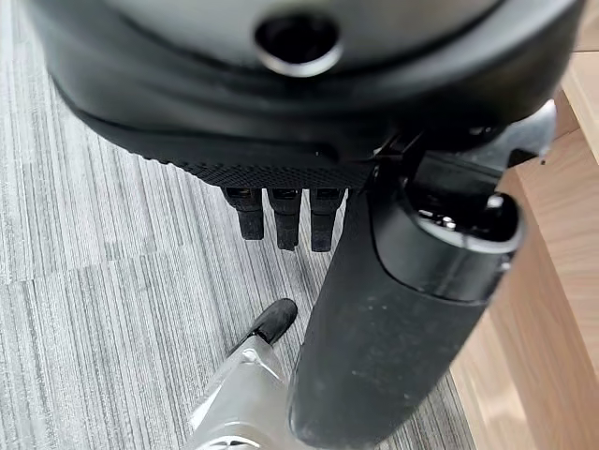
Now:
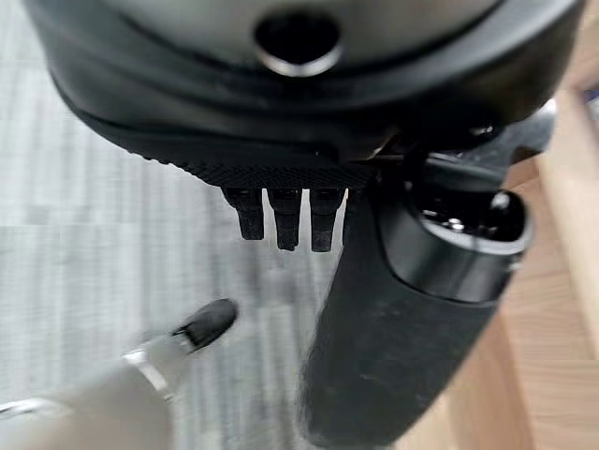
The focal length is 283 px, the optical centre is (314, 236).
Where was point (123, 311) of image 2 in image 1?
[201, 321]
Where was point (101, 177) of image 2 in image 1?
[156, 207]
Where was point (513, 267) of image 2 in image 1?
on the gripper
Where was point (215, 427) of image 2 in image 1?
hidden
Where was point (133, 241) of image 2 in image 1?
[196, 259]
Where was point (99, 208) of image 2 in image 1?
[161, 236]
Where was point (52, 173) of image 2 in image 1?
[115, 212]
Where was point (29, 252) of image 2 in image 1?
[114, 285]
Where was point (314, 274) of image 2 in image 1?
hidden
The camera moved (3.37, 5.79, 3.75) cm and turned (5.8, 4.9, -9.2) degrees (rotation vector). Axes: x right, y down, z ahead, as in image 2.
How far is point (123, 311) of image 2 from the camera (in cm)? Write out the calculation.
Same point in image 1: (201, 321)
Lens distortion: small
With the camera's turn undone = (201, 321) rotated by (-5.8, -4.9, 9.2) degrees = (152, 335)
Shift in x = 152 - 123 = 29 px
Pixels from centre = 152 - 314 = -162 px
Depth = (focal length * move right - pixels from centre * move ahead) / shift = (283 * 3.37 - (-162) * 3.75) / 29 = (953.71 - (-607.5)) / 29 = 1561.21 / 29 = 53.8 cm
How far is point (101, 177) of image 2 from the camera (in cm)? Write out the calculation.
Same point in image 1: (156, 207)
Lens distortion: small
With the camera's turn undone = (156, 207) rotated by (-5.8, -4.9, 9.2) degrees = (129, 207)
Shift in y = 207 - 177 = 30 px
Pixels from centre = 207 - 236 = -29 px
Depth = (focal length * move down - pixels from centre * move ahead) / shift = (283 * 5.79 - (-29) * 3.75) / 30 = (1638.57 - (-108.75)) / 30 = 1747.32 / 30 = 58.2 cm
